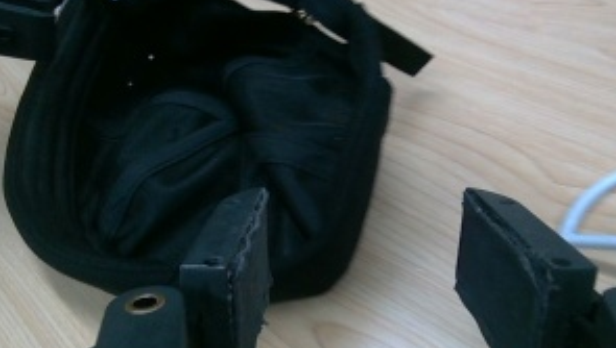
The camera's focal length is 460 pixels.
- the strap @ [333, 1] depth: 21.3 centimetres.
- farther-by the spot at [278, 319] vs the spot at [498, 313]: 9.8 centimetres.
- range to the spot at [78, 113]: 24.4 centimetres.
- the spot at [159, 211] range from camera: 20.9 centimetres.
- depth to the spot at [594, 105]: 23.0 centimetres.
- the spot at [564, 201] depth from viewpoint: 19.5 centimetres.
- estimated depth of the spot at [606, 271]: 17.0 centimetres.
